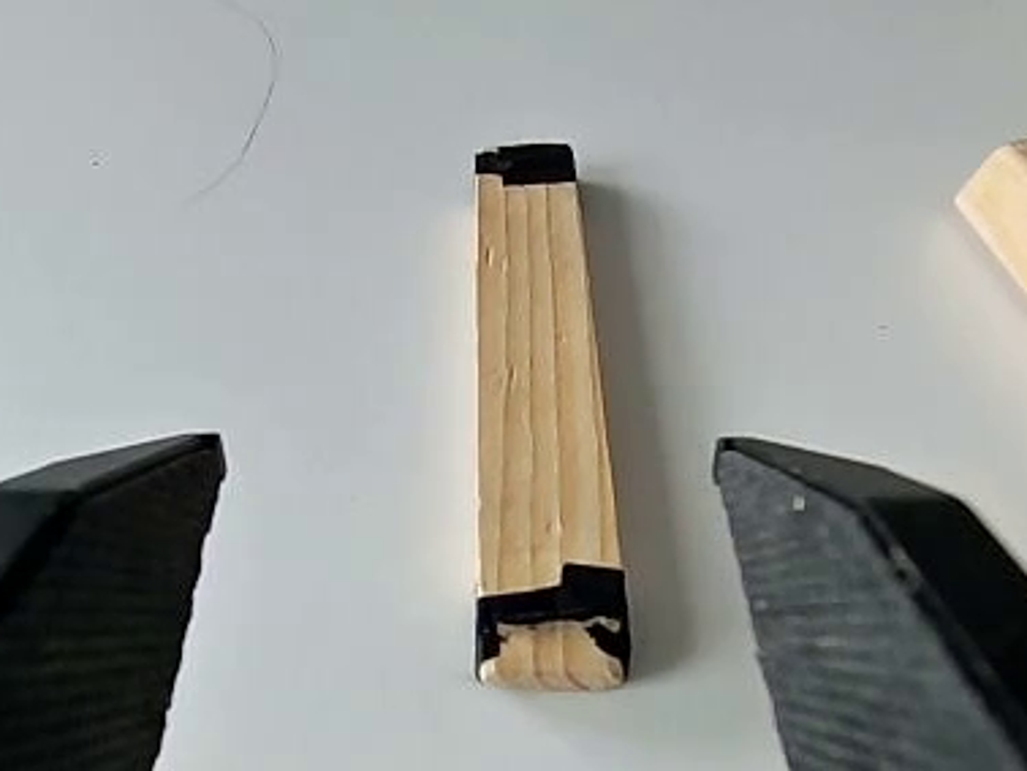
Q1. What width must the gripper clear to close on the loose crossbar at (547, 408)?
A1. 2.4 centimetres

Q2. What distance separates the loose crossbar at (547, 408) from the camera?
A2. 15.3 centimetres

